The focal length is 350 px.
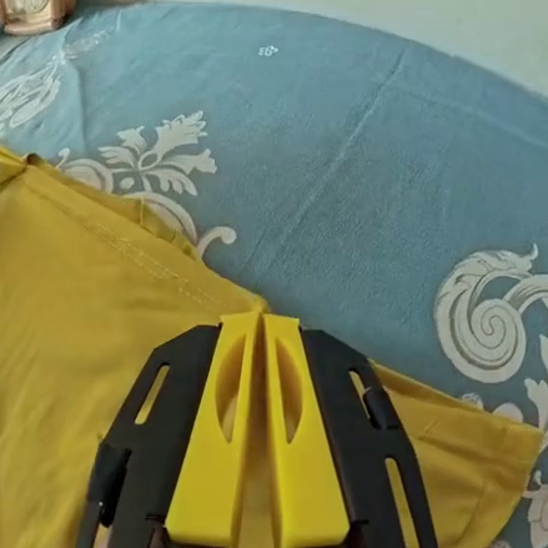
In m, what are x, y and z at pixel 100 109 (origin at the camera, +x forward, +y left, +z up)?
(0.443, 0.243, 0.243)

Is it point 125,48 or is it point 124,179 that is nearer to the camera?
point 124,179

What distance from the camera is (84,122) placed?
16.99 inches

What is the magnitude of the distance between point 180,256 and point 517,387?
0.955ft

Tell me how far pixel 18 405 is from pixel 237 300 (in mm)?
205

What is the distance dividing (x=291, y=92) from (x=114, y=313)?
32.4 cm

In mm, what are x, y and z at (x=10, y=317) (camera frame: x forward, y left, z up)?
(271, 247, -33)

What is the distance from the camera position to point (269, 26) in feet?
1.645

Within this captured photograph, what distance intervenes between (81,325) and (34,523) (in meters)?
0.163

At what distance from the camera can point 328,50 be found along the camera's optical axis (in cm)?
44.6

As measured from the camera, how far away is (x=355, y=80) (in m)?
0.406

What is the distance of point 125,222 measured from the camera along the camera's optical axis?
0.317 meters

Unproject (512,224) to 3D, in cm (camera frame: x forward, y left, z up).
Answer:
(29.2, -22.6, 5.4)

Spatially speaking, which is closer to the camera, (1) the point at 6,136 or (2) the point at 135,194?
(2) the point at 135,194

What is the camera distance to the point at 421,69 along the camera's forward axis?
1.357ft

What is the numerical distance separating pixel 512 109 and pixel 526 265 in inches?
9.69

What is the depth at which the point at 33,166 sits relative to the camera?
1.284ft

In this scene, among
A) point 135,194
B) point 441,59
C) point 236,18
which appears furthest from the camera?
point 236,18

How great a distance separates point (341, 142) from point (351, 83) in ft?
0.386

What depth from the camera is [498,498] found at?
168 millimetres

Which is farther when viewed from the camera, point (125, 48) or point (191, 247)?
point (125, 48)

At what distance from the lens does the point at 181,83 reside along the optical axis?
443 millimetres

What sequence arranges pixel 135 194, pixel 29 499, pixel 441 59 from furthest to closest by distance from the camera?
pixel 441 59
pixel 135 194
pixel 29 499
